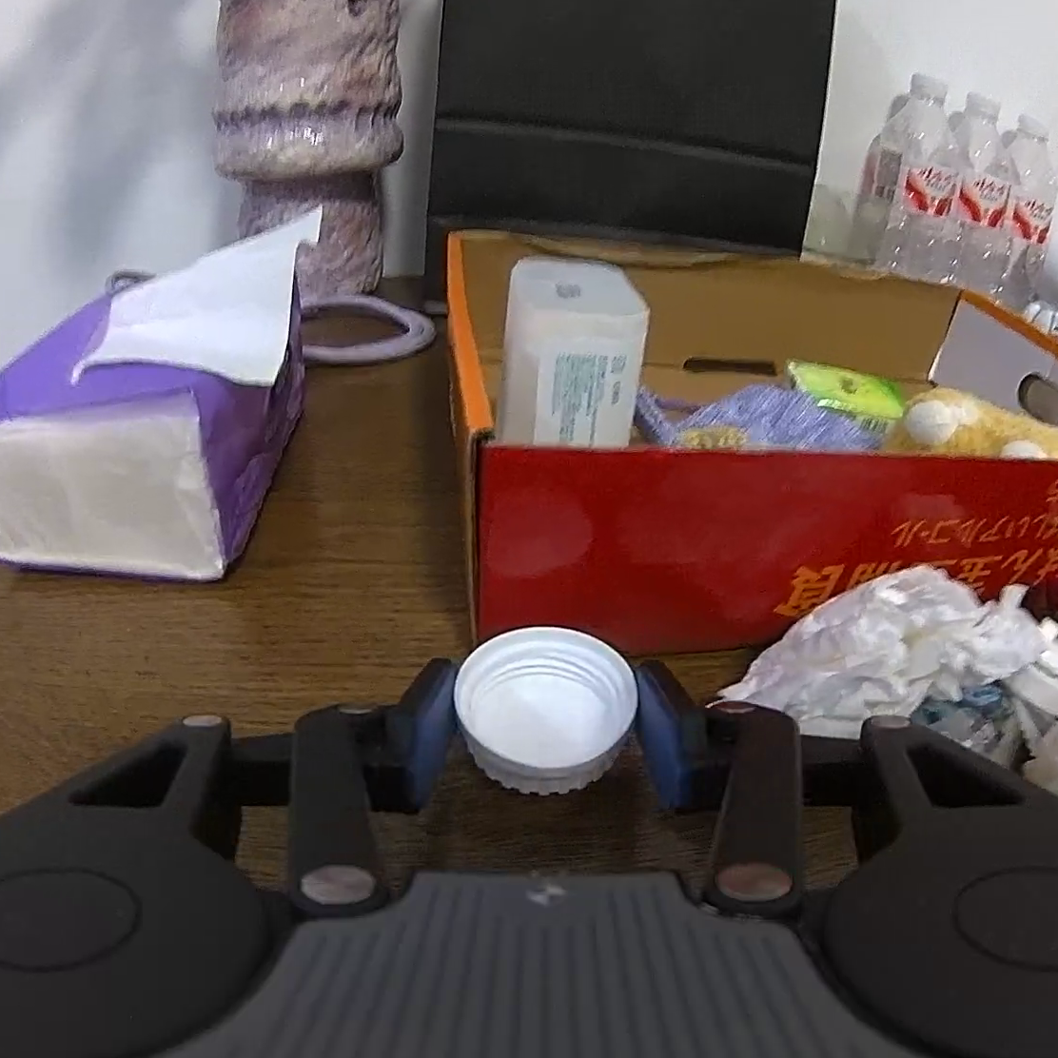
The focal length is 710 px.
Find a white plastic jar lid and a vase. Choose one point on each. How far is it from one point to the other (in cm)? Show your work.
White plastic jar lid: pixel (546, 711), depth ~ 13.4 cm
Vase: pixel (306, 121), depth ~ 37.1 cm
Difference in the image plane ~ 31.0 cm
Depth difference = 37.1 - 13.4 = 23.7 cm
Total distance = sqrt(difference in the image plane**2 + depth difference**2) = sqrt(31.0**2 + 23.7**2) = 39.0 cm
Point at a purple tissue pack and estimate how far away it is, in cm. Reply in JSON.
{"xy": [135, 444], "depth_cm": 18.0}
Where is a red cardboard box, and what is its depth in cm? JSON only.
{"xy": [744, 539], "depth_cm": 17.7}
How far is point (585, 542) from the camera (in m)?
0.171
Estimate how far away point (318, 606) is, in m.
0.209
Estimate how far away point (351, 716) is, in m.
0.099
